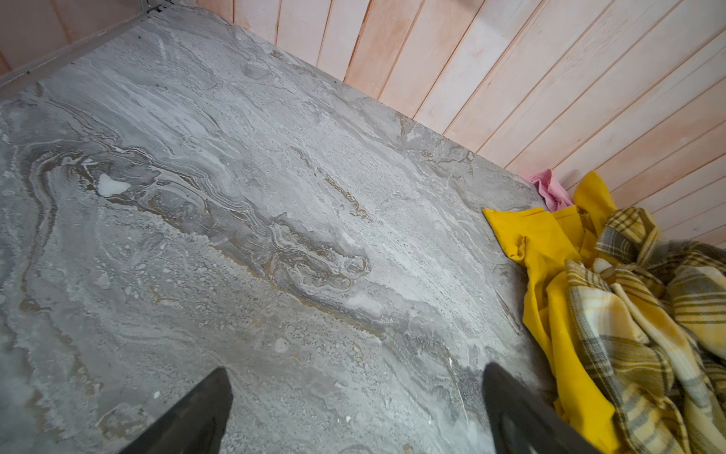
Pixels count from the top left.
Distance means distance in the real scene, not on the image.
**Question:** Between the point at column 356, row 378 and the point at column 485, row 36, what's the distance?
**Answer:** My estimate is 43.8 centimeters.

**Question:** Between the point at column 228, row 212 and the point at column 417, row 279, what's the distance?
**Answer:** My estimate is 19.4 centimeters.

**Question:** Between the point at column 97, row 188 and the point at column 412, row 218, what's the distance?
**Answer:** My estimate is 29.2 centimeters.

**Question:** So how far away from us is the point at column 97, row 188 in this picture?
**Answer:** About 19.6 centimeters from the camera.

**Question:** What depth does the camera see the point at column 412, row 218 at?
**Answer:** Estimated at 31.2 centimeters.

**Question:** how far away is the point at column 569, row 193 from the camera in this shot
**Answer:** 51.8 centimeters from the camera.

